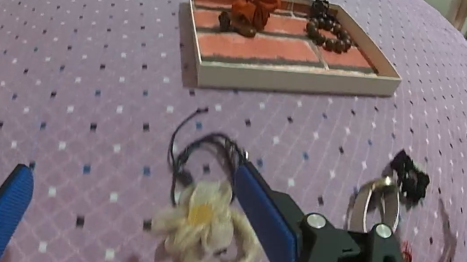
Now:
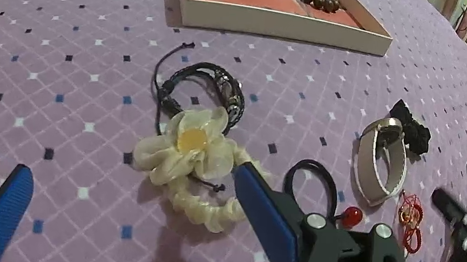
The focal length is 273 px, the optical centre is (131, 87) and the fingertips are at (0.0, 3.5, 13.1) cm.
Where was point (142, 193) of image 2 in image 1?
[158, 254]
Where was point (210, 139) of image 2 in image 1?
[215, 214]
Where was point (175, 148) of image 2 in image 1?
[186, 221]
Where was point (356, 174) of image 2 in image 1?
[349, 229]
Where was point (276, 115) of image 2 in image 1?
[278, 180]
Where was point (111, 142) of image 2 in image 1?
[132, 210]
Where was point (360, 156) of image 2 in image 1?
[354, 212]
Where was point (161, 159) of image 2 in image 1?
[174, 229]
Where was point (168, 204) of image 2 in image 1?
out of view
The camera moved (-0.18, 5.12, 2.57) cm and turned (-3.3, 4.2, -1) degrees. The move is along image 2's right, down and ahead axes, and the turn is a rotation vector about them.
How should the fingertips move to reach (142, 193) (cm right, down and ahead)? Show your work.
In image 1: (158, 254)
Lens distortion: too large to triangulate
Depth by eye ≈ 16.0 cm
Right of the camera ≈ 0.6 cm
Down from the camera ≈ 6.6 cm
From the fingertips = (right, down, depth) − fingertips = (0.6, 6.6, 16.0) − (0.0, 3.5, 13.1) = (0.6, 3.1, 2.9) cm
Is that point where the fingertips would close? no
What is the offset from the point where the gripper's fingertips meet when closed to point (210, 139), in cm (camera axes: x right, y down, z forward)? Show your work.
In image 1: (215, 214)
Lens distortion: too large to triangulate
Depth by eye ≈ 16.1 cm
Right of the camera ≈ 4.8 cm
Down from the camera ≈ 3.2 cm
From the fingertips = (right, down, depth) − fingertips = (4.8, 3.2, 16.1) − (0.0, 3.5, 13.1) = (4.8, -0.3, 3.0) cm
Is that point where the fingertips would close? no
